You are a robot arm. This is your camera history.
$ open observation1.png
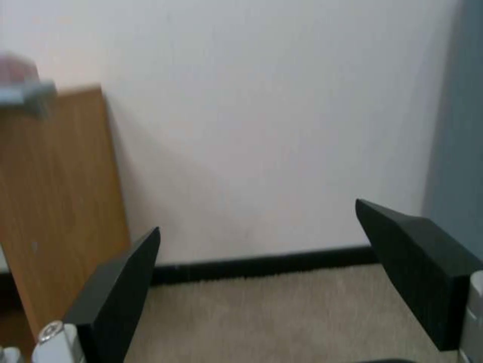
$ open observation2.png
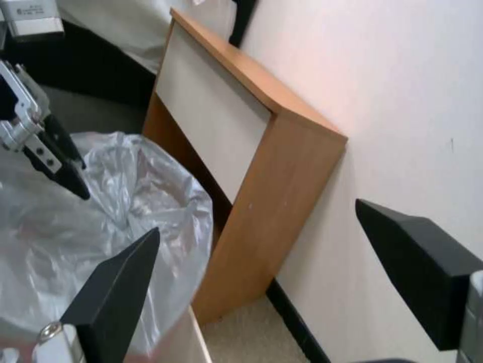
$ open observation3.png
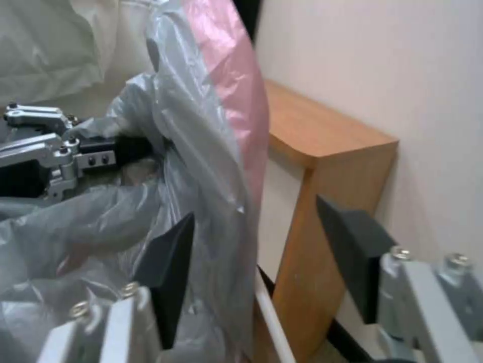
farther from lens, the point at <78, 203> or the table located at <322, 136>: The table located at <322, 136>.
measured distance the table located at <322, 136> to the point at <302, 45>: 14.2 inches.
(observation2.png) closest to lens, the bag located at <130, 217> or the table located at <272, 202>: The bag.
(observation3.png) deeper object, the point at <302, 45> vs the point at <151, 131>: The point at <302, 45>.
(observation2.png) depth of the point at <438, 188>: 20.0 inches.
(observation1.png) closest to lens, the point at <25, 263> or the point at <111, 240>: The point at <25, 263>.
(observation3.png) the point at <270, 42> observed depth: 28.7 inches.
